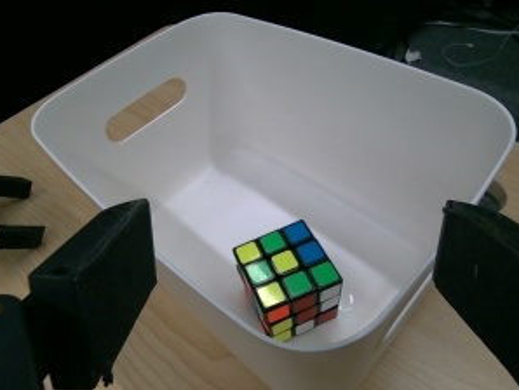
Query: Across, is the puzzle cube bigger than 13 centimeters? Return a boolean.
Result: false
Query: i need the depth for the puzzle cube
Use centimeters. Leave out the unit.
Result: 25.0
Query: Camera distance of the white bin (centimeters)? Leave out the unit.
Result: 32.8
